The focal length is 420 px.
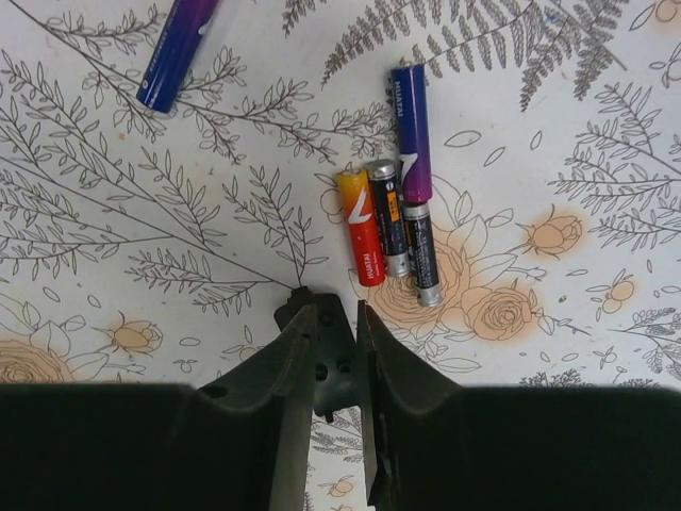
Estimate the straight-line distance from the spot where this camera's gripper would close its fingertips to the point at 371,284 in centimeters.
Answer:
1.7

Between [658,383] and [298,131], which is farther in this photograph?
[658,383]

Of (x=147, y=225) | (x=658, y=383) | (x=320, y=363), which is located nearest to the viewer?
(x=147, y=225)

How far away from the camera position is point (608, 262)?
0.551 feet

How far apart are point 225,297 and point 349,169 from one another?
0.070 meters

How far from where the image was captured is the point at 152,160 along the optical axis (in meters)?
0.139

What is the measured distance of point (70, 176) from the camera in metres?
0.139

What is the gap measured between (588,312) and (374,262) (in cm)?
10.2

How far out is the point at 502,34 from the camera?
0.128 m

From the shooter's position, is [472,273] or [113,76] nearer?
[113,76]

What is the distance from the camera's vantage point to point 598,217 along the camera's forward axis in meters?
0.159

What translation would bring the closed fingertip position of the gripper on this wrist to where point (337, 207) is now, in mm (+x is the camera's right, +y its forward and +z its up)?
(0, 1, 38)

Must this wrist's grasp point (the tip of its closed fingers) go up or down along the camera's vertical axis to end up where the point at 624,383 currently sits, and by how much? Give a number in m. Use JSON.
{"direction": "down", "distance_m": 0.041}

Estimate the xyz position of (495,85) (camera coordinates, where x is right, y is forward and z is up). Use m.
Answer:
(0.050, 0.135, 0.057)

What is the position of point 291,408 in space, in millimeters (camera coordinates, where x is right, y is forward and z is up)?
(-9, 79, -28)

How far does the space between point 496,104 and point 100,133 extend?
13.0 cm

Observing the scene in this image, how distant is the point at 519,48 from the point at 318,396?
15.1 centimetres

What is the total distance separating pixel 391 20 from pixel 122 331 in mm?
151

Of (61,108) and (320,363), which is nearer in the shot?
(61,108)

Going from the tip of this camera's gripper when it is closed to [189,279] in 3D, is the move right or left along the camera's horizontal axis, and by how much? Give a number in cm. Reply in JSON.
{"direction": "left", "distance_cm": 5.6}

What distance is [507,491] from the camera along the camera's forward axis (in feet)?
0.097

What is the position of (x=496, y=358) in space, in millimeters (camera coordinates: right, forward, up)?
(70, 187, -44)

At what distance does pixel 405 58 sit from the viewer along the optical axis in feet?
0.425

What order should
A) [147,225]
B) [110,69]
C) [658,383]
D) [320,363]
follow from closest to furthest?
[110,69]
[147,225]
[320,363]
[658,383]

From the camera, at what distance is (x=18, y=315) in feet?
0.532

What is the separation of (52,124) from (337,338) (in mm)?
124

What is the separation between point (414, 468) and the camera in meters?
0.056
